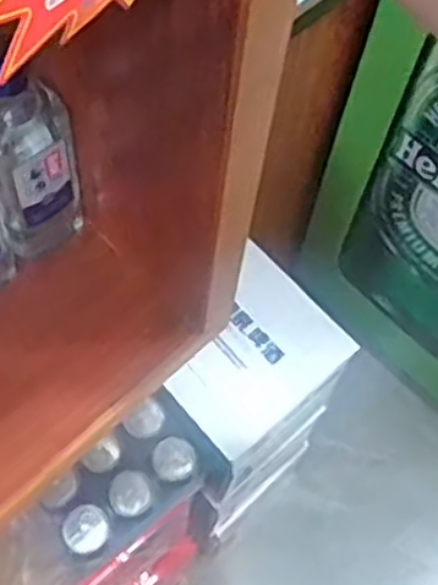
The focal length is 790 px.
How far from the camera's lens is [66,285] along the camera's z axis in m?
0.708

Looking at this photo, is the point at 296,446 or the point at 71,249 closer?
the point at 71,249

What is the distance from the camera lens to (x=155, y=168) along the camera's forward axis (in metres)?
0.601

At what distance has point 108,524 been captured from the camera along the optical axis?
3.237ft

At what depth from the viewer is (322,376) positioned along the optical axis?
1095 mm

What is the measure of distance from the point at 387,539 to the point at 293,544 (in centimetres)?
19.4

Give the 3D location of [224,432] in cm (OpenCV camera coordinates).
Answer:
(0.7, 17.9, 106.0)

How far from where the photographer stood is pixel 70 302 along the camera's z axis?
0.703m

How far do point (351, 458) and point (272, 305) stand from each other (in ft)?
2.495

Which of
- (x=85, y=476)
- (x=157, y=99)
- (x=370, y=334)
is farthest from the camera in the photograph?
(x=370, y=334)

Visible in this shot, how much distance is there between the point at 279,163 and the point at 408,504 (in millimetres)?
768

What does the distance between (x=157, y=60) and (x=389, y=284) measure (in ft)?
3.643

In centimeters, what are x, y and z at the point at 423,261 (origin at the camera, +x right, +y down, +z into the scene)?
(36.9, -5.8, 142.7)

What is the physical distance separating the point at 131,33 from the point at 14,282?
0.276 metres

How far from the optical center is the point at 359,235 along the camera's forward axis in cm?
153.9

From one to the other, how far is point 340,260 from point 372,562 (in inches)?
24.17

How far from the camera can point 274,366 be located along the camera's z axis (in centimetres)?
107.8

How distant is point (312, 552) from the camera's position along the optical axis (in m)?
1.680

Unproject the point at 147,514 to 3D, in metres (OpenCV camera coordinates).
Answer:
(-0.087, 0.267, 1.004)

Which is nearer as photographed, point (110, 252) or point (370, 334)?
point (110, 252)

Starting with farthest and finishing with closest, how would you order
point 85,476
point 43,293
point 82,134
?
point 85,476 → point 43,293 → point 82,134

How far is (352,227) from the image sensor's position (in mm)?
1541

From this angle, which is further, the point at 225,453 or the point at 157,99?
the point at 225,453
